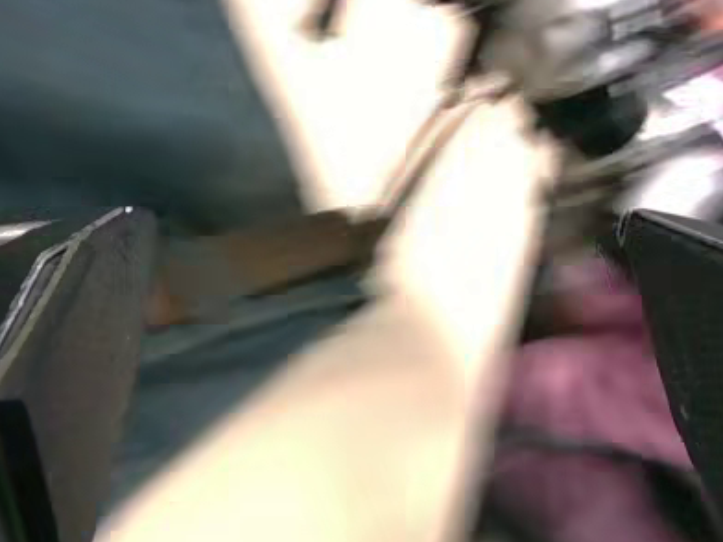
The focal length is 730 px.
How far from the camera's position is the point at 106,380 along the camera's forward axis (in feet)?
0.269

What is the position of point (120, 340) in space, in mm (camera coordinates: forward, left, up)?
(88, 29, -8)

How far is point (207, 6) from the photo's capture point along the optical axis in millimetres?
347

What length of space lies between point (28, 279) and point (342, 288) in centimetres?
25.9

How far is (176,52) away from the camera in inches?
12.42

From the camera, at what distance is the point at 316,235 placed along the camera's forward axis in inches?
12.64

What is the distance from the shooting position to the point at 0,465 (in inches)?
2.43

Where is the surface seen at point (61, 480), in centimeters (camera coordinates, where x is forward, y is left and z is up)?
(6.8, 2.8, -1.9)

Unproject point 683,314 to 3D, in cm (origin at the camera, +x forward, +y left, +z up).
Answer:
(9.0, -3.9, -0.5)

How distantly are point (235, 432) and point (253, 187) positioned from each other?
0.348 feet

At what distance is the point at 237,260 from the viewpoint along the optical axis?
10.75 inches

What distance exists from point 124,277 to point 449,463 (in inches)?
11.87

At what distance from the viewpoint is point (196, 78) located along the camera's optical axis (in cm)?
32.0

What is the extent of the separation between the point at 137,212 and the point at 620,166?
28.7cm

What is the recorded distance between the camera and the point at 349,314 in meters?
0.337

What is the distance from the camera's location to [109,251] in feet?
0.273

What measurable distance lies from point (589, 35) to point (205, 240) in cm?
16.0
